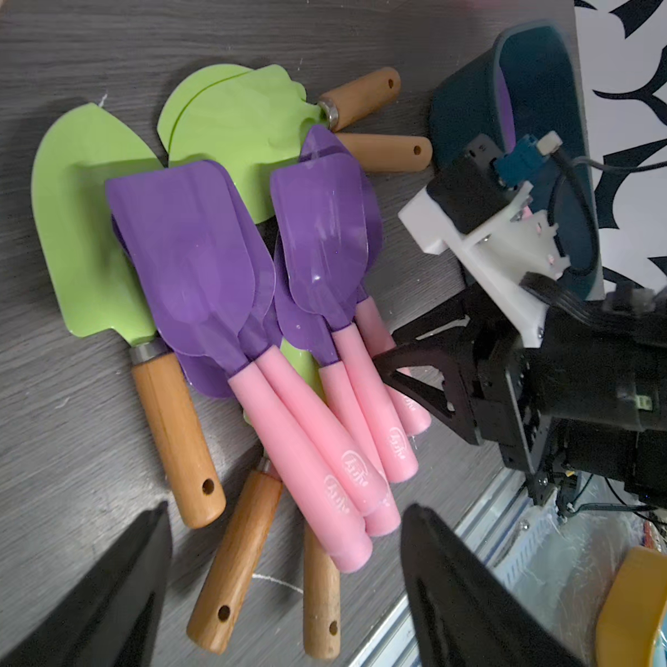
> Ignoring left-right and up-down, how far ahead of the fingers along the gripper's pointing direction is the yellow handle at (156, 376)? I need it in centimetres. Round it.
8
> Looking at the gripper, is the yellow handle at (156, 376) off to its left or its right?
left
